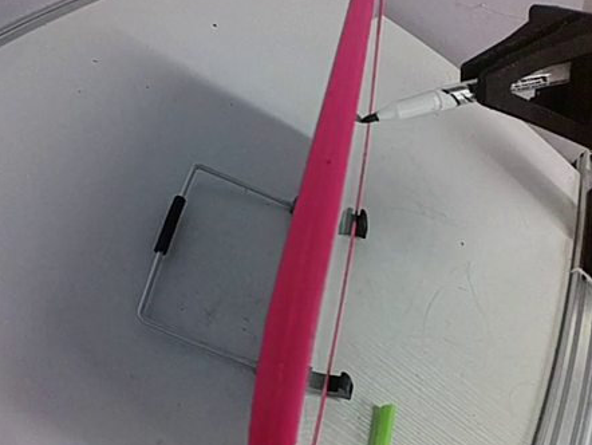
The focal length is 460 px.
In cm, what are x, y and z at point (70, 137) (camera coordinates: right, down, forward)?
(-20.9, -8.1, 38.4)

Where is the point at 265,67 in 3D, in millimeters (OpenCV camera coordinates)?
(-36, -187, 529)

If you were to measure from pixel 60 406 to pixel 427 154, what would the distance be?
0.473 metres

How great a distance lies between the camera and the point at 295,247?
0.203 ft

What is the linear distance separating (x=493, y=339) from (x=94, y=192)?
40.4 centimetres

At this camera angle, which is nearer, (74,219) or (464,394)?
(74,219)

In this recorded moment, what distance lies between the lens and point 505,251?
1.640 feet

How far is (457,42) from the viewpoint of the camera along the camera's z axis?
2.334 ft

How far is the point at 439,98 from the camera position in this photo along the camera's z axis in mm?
184

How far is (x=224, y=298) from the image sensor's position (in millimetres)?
354

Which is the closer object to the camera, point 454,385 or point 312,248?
point 312,248

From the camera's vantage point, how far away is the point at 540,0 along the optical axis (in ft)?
1.931

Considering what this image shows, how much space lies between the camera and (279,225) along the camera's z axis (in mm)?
409

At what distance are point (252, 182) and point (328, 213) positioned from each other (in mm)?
364

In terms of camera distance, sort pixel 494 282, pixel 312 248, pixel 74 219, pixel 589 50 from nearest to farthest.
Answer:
1. pixel 312 248
2. pixel 589 50
3. pixel 74 219
4. pixel 494 282

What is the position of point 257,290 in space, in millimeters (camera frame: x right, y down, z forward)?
(-31, 55, 367)

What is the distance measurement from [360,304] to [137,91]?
0.308 m

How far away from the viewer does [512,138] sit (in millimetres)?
647

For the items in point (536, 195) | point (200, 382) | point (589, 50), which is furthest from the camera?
point (536, 195)

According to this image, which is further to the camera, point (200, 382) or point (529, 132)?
point (529, 132)

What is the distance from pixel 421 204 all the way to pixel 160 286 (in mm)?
293

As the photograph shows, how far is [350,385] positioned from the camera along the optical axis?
1.091 feet

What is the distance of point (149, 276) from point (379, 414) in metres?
0.214
